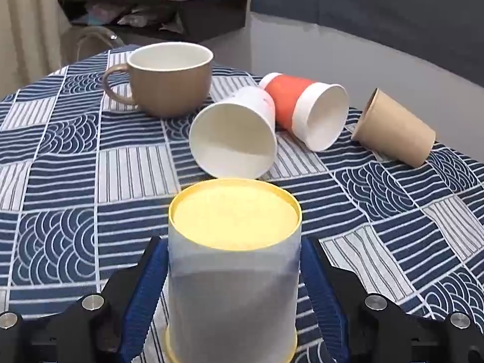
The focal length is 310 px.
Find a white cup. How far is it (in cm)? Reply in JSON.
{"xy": [233, 140], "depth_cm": 27.4}
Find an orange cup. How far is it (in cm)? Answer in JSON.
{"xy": [306, 113], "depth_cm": 28.2}
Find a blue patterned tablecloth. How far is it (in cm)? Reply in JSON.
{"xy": [32, 234], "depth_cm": 20.5}
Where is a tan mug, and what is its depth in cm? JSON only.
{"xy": [166, 78], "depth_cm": 29.8}
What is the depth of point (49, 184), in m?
0.250
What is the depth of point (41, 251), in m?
0.195
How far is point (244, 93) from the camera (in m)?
0.274
